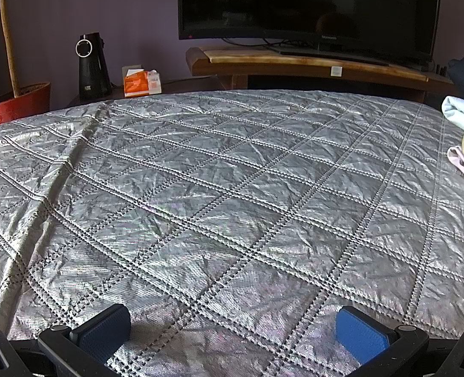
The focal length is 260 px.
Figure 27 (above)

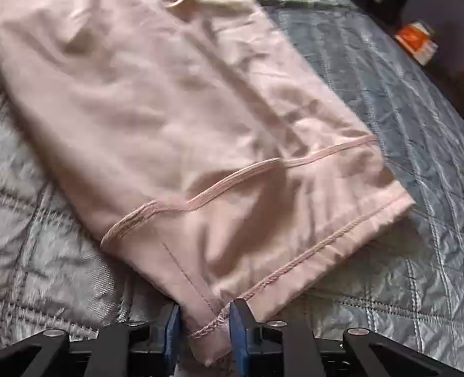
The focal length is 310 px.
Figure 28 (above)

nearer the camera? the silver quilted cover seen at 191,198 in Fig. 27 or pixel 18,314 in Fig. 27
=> Pixel 18,314 in Fig. 27 is closest.
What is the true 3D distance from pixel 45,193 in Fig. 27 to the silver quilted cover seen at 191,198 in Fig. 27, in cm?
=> Looks like 13.9 cm.
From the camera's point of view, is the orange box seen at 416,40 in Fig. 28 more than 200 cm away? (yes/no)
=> No
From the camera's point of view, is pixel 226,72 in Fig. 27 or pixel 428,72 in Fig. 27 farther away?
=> My answer is pixel 428,72 in Fig. 27.
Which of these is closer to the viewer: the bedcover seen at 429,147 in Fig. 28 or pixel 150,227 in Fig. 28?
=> Pixel 150,227 in Fig. 28 is closest.
